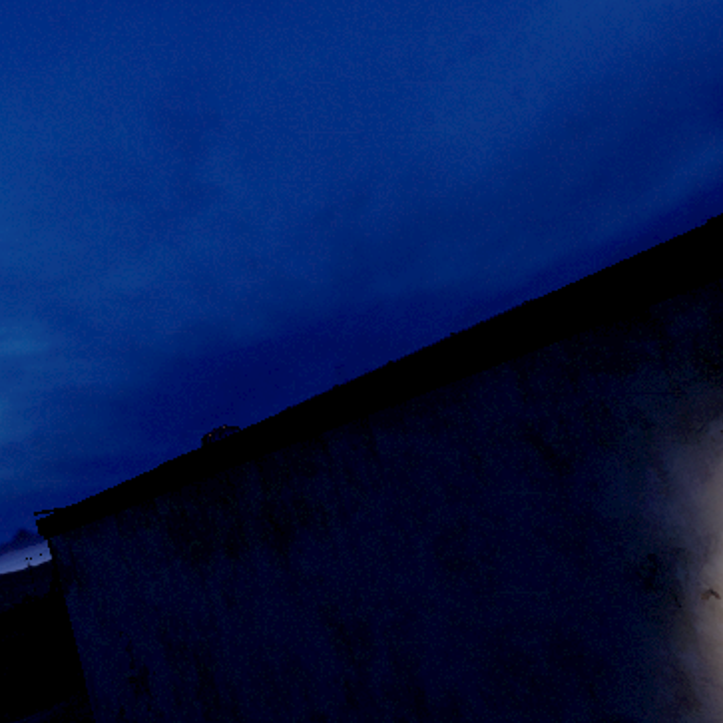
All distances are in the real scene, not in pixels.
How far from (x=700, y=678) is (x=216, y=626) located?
4.14 meters

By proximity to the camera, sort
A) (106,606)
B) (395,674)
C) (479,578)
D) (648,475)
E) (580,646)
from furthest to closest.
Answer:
(106,606)
(395,674)
(479,578)
(580,646)
(648,475)

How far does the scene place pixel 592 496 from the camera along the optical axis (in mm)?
3586

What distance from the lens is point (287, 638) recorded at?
5.28m

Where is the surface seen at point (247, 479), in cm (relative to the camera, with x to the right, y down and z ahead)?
(-98, 102, 544)

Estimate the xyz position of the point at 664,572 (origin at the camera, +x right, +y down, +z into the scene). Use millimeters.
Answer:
(1605, 1129, 3377)

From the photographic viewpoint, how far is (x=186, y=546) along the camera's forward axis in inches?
240

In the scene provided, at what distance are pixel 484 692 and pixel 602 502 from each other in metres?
1.58

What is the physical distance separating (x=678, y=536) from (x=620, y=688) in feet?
3.21

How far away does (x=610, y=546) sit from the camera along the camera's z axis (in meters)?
3.54

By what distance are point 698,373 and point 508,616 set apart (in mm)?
1880

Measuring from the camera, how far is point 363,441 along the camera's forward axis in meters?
4.60

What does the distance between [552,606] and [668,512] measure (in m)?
0.93

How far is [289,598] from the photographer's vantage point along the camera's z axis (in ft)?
17.2

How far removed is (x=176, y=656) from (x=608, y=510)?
4804 millimetres

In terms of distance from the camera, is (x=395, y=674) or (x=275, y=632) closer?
(x=395, y=674)

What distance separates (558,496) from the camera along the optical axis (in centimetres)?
371

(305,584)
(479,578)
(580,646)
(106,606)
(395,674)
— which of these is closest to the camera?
(580,646)

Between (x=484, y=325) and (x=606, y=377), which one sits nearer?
(x=606, y=377)

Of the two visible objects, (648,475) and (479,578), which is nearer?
(648,475)

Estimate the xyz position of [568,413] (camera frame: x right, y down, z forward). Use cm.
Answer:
(118, 30, 364)

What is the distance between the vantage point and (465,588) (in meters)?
4.16

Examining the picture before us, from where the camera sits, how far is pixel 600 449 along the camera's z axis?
11.6ft
